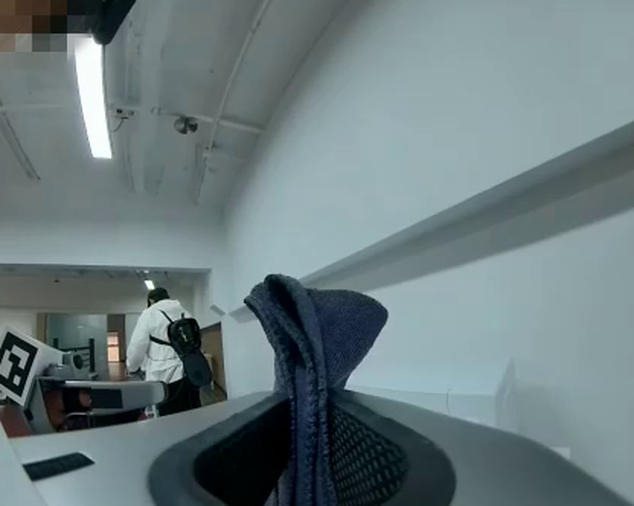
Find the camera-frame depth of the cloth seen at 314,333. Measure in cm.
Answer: 9.3
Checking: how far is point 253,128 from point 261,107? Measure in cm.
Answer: 23.8
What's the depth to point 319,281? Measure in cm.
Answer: 153.2
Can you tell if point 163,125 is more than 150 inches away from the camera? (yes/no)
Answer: No
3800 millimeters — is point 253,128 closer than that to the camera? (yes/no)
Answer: Yes
